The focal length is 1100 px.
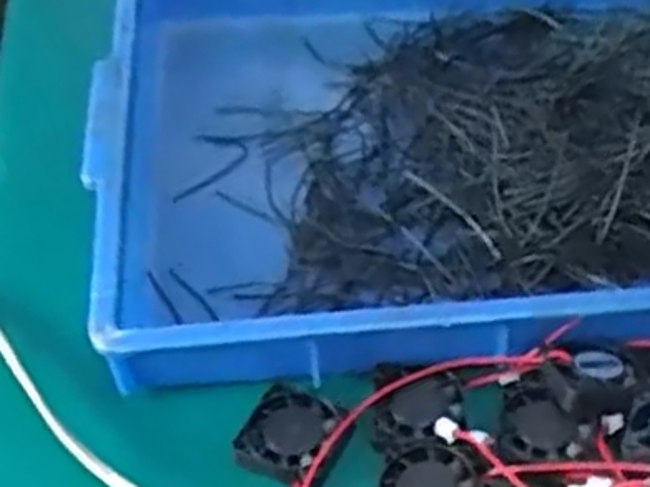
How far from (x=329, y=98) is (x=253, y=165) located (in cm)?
6.6

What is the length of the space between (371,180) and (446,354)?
0.415ft

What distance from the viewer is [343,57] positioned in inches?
25.73

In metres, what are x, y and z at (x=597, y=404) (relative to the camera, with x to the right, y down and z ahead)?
(0.112, 0.066, 0.440)

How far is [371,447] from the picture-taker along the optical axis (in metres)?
0.462

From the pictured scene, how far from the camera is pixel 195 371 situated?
479 mm

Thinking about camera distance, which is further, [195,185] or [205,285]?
[195,185]

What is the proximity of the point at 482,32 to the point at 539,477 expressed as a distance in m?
0.323

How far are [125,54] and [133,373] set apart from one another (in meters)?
0.193

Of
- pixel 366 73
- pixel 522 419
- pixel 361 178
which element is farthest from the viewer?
pixel 366 73

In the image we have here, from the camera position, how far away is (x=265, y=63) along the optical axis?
66.2cm

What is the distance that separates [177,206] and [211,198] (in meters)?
0.018

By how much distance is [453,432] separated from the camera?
450 millimetres

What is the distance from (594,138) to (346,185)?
0.412 ft

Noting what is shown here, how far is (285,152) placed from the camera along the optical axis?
58.9 centimetres

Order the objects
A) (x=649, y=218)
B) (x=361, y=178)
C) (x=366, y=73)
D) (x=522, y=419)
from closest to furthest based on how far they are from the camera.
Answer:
(x=522, y=419) → (x=649, y=218) → (x=361, y=178) → (x=366, y=73)

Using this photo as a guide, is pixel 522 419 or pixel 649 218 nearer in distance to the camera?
pixel 522 419

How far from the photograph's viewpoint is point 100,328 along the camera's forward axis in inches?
18.03

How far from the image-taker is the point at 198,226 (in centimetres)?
55.7

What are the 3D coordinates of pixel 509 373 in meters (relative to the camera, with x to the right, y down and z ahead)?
(0.080, 0.056, 0.471)

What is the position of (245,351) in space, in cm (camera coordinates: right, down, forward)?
(-3.3, 4.6, 46.8)

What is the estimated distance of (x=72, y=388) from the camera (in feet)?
1.708

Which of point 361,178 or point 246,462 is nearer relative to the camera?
point 246,462
